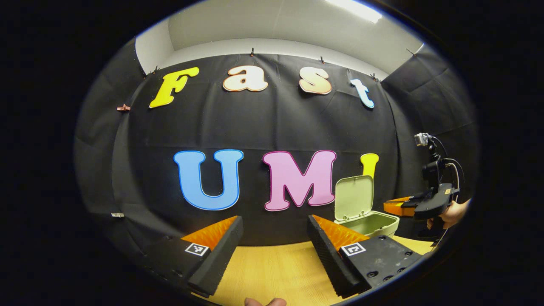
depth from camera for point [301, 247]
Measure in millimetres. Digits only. 576
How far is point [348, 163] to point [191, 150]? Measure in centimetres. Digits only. 78.2
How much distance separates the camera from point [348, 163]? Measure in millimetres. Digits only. 628
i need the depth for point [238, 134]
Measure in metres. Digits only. 0.589
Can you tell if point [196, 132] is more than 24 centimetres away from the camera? yes
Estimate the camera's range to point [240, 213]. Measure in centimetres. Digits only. 58.7
